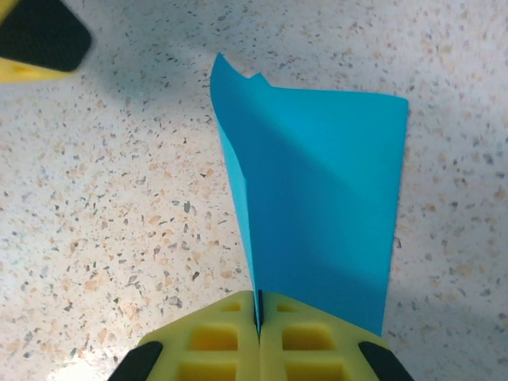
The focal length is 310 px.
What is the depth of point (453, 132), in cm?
12.9
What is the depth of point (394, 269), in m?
0.11
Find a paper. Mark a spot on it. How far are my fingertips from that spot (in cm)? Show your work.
Where the fingertips would meet: at (259, 309), depth ≈ 9.3 cm
Paper: at (313, 156), depth ≈ 13.3 cm
Ahead = object depth − fingertip depth = 13.3 − 9.3 = 4.0 cm
Right of the fingertips ≈ 2.3 cm
Down from the fingertips ≈ -5.0 cm
Total distance = √(ahead² + right² + down²) = √(4.0² + 2.3² + (-5.0)²) = 6.8 cm
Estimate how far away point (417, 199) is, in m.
0.12
